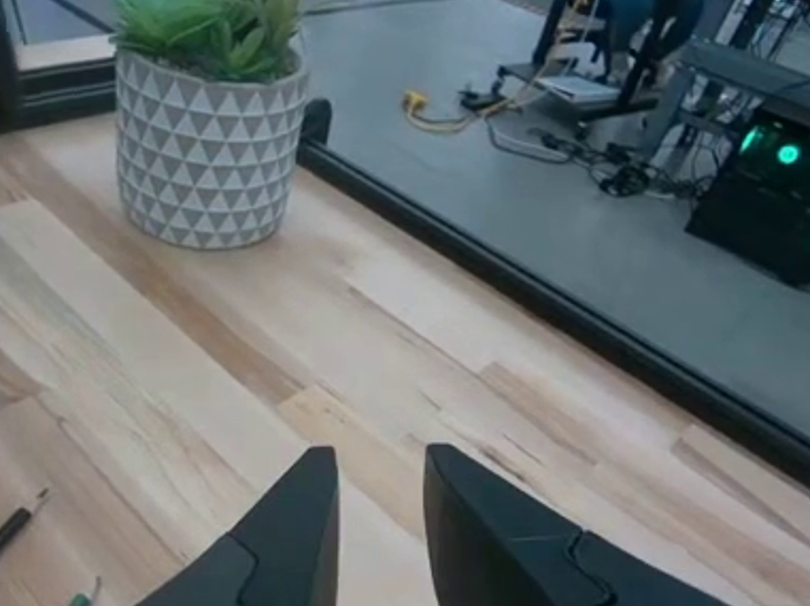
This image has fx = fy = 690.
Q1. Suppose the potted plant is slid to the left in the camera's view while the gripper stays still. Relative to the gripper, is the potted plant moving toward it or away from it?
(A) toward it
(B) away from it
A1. B

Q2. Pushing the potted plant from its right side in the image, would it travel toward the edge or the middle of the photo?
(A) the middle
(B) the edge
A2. B

